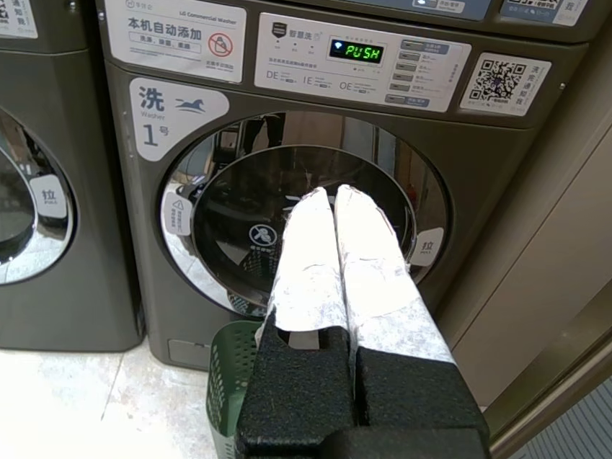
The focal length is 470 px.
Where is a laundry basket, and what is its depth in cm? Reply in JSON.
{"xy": [232, 355], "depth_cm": 102.8}
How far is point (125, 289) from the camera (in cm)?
110.4
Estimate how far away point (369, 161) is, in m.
0.758
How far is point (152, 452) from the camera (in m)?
1.097
